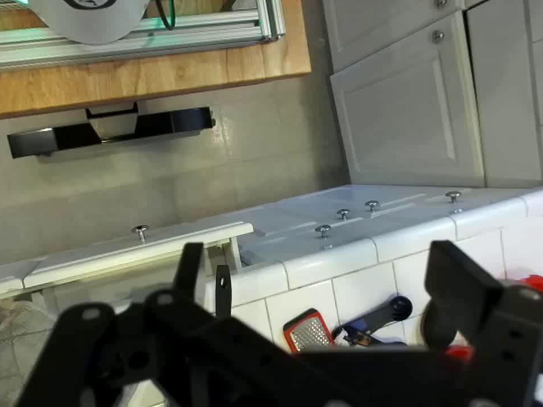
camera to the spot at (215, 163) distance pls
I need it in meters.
1.508 meters
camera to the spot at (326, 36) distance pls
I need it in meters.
1.641 meters
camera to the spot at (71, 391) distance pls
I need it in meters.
0.079 meters
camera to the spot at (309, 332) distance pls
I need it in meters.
0.633 meters
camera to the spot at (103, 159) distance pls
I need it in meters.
1.389 meters
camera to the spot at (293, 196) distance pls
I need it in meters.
1.605 meters
